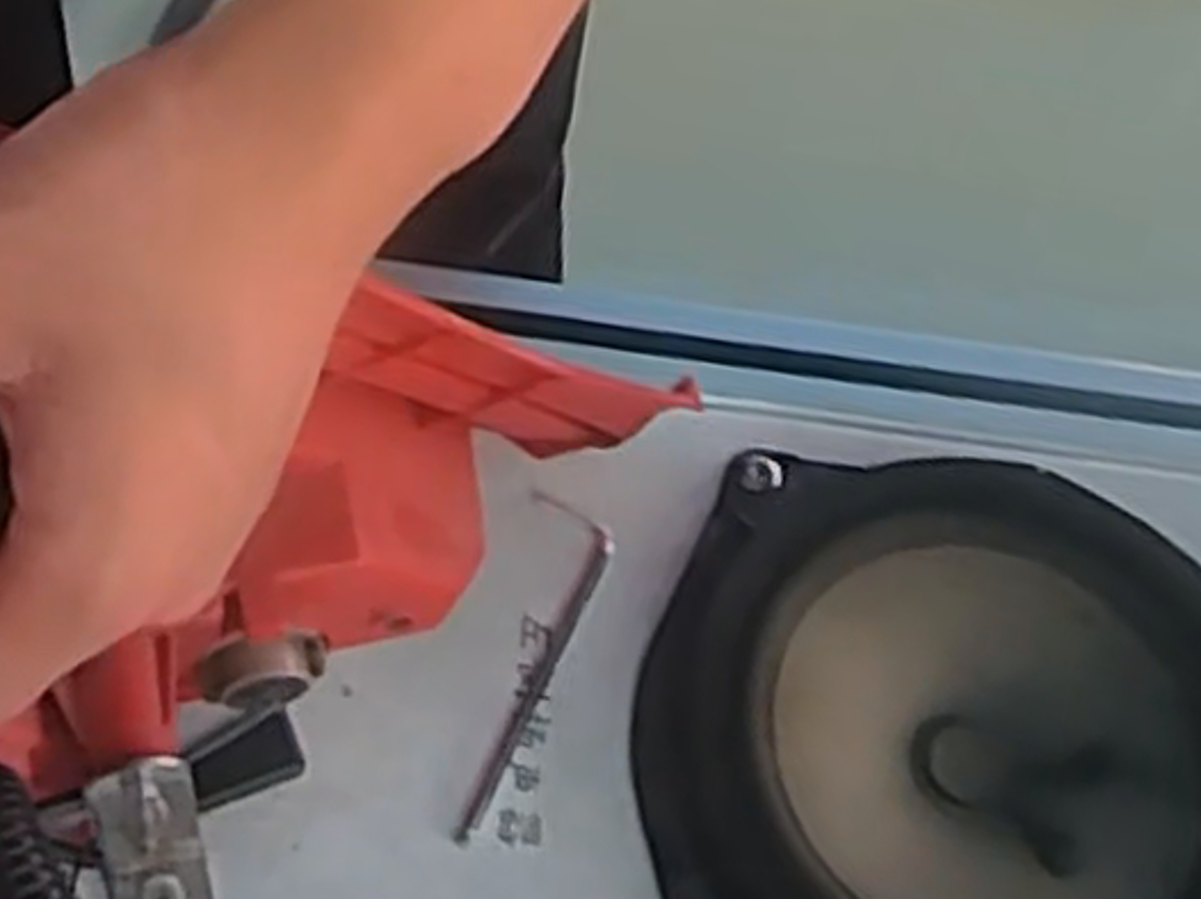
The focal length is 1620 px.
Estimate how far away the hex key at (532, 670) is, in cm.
46.3
